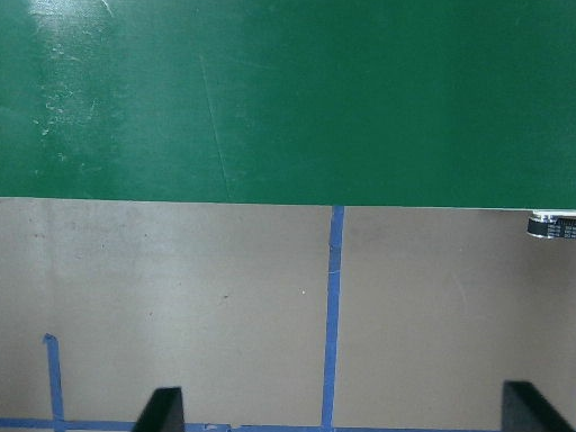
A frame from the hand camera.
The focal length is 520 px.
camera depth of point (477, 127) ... 0.343 m.
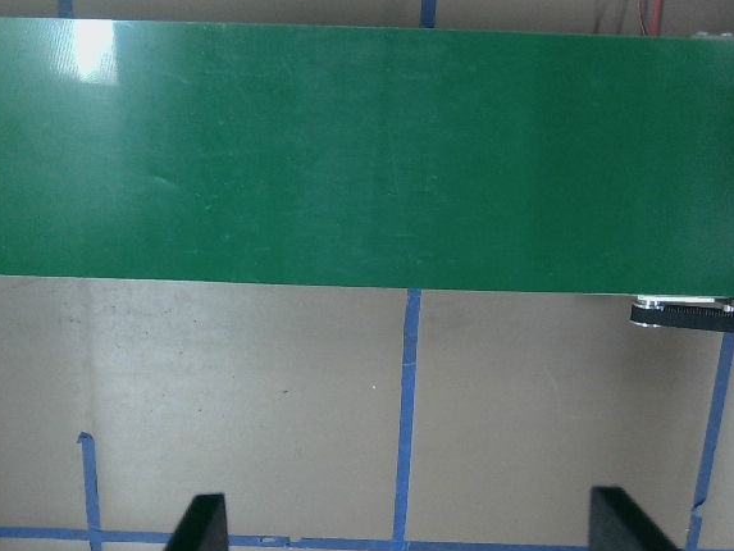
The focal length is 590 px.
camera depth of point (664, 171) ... 0.346 m.
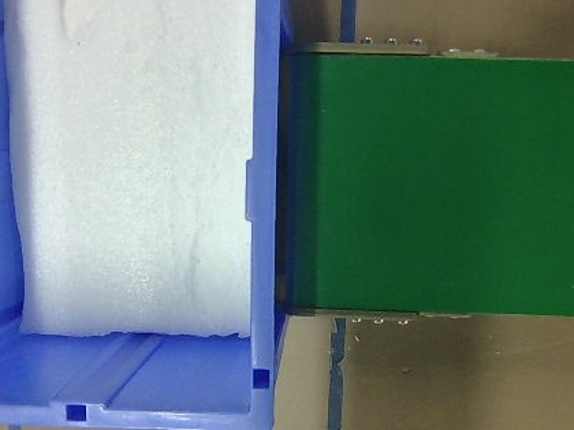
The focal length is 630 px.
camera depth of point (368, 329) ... 0.443 m.
